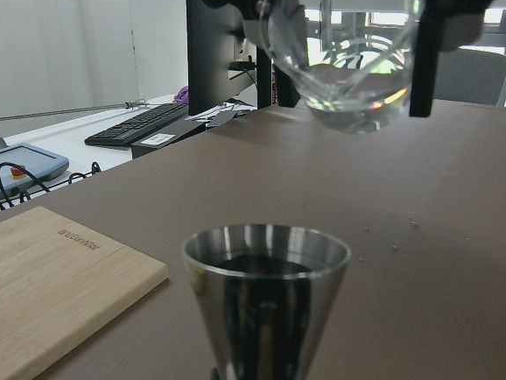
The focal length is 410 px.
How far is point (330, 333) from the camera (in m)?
0.354
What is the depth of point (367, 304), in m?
0.386
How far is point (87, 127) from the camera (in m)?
1.320
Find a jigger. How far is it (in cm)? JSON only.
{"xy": [265, 281], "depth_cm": 10.1}
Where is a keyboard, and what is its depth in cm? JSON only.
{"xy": [130, 130], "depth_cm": 118.9}
